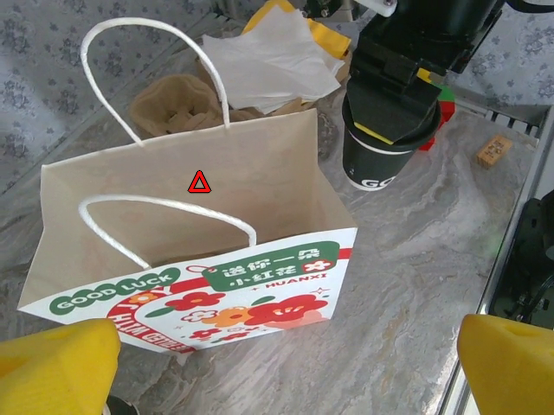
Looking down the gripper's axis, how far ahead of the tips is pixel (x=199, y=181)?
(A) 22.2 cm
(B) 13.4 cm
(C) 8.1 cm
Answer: A
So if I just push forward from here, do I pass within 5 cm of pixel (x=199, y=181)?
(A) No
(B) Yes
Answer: A
